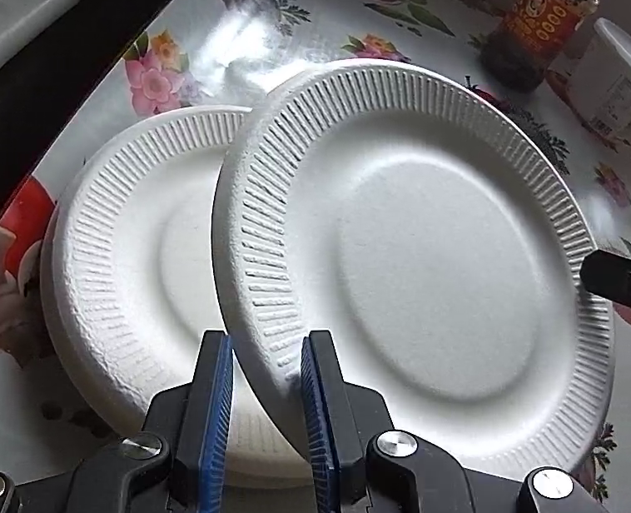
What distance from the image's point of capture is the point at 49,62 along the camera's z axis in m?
0.323

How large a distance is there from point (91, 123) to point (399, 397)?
17.3 cm

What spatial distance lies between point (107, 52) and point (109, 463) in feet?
1.458

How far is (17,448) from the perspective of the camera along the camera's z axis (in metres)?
0.147

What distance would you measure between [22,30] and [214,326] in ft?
0.748

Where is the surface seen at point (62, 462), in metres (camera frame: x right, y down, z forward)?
(-0.086, 0.074, 0.153)

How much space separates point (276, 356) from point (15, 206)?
125mm

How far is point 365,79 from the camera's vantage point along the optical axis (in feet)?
0.609

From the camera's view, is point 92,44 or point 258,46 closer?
point 258,46

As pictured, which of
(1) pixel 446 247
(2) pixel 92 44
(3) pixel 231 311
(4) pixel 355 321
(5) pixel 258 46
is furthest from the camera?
(2) pixel 92 44

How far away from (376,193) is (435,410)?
0.079m

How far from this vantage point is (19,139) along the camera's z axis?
34.0 centimetres

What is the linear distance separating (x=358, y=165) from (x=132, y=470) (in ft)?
0.448

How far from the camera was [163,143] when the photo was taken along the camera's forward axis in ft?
0.724

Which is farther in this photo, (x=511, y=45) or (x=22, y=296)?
(x=511, y=45)

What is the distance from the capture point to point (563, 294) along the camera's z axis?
0.649ft

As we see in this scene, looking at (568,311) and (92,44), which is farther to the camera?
(92,44)

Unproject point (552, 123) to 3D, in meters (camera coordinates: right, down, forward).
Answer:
(0.219, -0.116, 0.421)

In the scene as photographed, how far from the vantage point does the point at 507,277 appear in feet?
0.638

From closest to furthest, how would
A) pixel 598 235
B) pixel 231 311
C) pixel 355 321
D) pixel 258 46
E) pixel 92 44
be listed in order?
pixel 231 311 → pixel 355 321 → pixel 258 46 → pixel 598 235 → pixel 92 44

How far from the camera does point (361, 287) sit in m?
0.163

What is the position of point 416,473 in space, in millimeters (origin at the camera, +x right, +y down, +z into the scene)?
(17, 35, 77)

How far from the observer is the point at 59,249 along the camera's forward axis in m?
0.170
